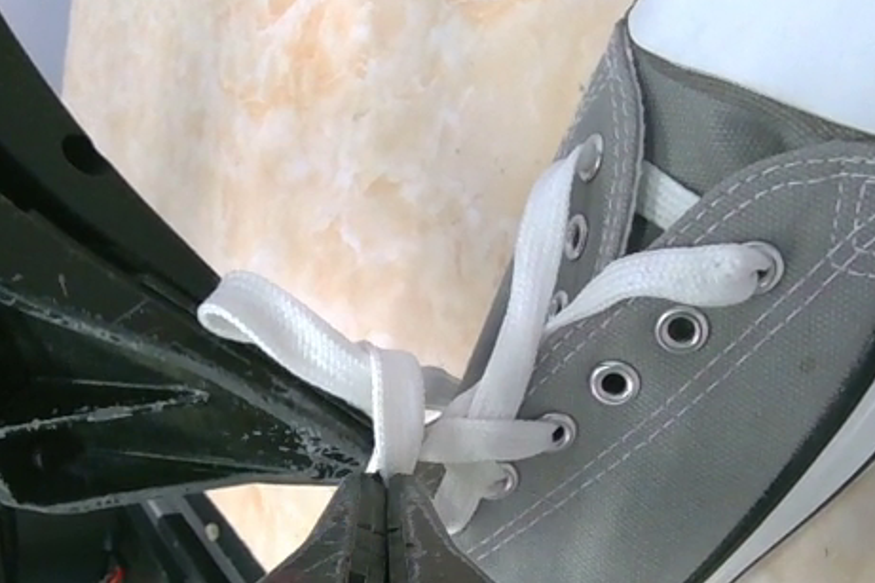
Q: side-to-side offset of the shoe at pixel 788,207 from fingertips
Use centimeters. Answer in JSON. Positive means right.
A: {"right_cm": 6.8}
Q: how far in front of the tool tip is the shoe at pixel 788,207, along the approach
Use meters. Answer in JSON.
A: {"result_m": 0.029}
